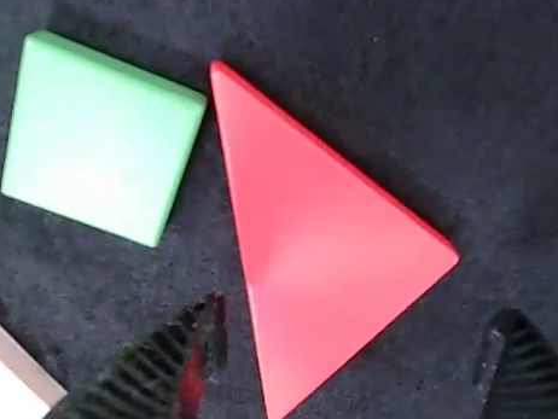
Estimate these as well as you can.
Please work out how wide the green square is. A rough figure will do. Spell it out.
Four centimetres.
Say the depth of the red triangle. A rough figure will do. Spell it out.
Thirteen centimetres.
What's the depth of the green square in this frame? A rough figure will do. Spell it out.
Eleven centimetres.
